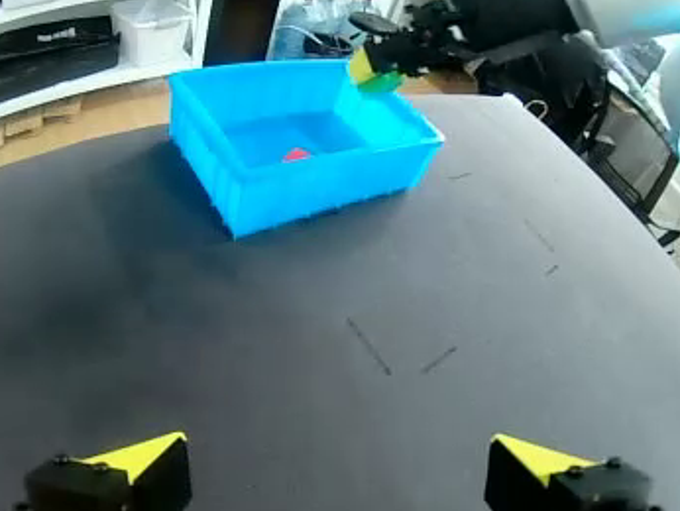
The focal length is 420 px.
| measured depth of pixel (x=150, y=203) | 32.6 cm. |
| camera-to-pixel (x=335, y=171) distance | 33.3 cm. |
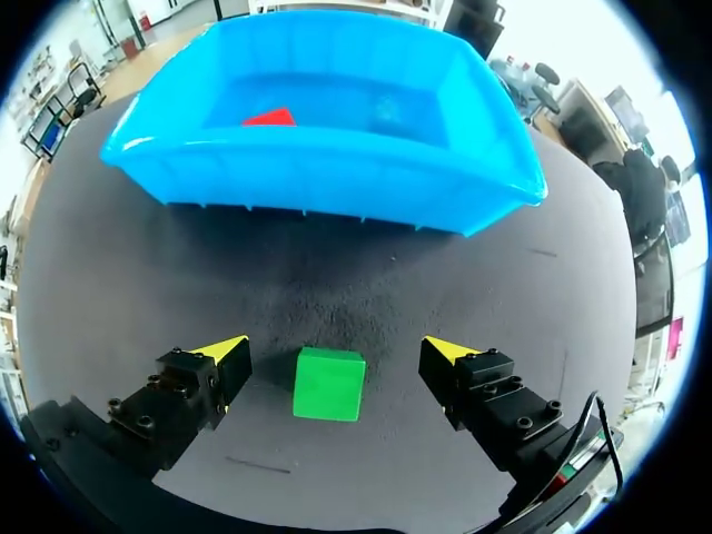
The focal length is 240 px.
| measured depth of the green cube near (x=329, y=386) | 9.0 cm. |
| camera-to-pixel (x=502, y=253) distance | 14.3 cm. |
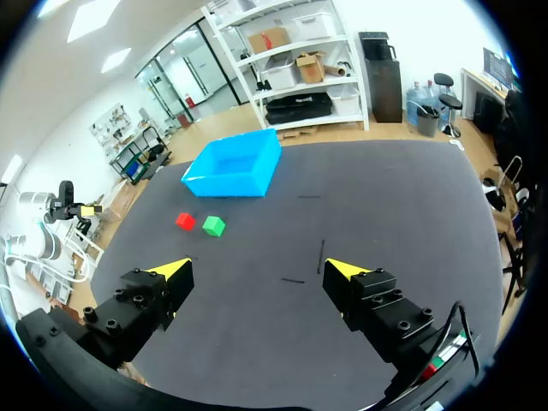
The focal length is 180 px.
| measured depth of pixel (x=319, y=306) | 21.0 cm. |
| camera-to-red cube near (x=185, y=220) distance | 40.2 cm. |
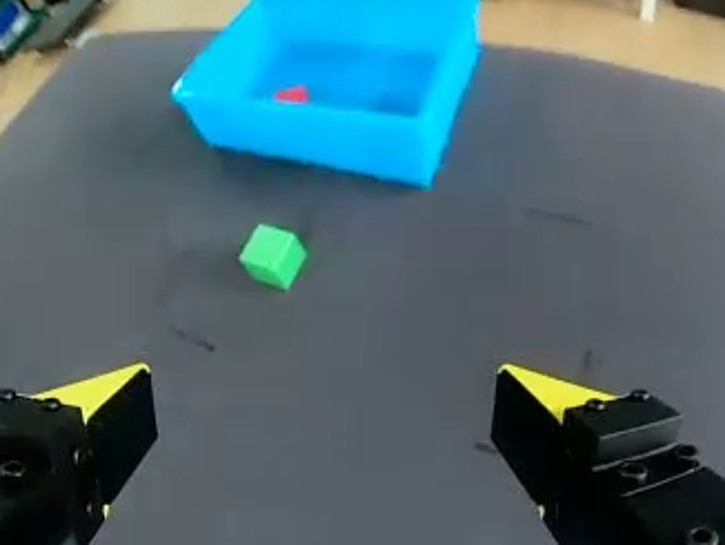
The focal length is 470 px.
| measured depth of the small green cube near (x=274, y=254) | 31.1 cm. |
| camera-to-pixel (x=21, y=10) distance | 261.7 cm. |
